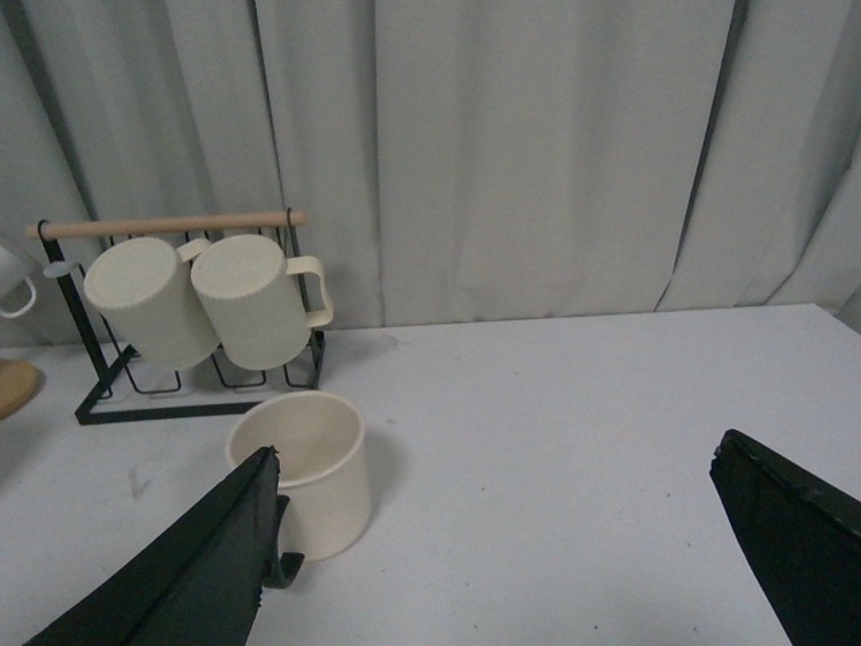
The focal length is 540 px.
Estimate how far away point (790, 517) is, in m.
0.080
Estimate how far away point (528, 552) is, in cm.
37.7
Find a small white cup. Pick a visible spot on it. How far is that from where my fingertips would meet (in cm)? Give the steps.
Where the fingertips would meet: at (473, 449), depth ≈ 10.0 cm
Small white cup: at (244, 281), depth ≈ 42.1 cm
Forward = object depth − fingertip depth = 42.1 − 10.0 = 32.1 cm
Right of the fingertips ≈ -15.5 cm
Down from the fingertips ≈ -6.0 cm
Straight-line distance = √(forward² + right² + down²) = √(32.1² + (-15.5)² + (-6.0)²) = 36.1 cm
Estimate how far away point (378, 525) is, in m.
0.402
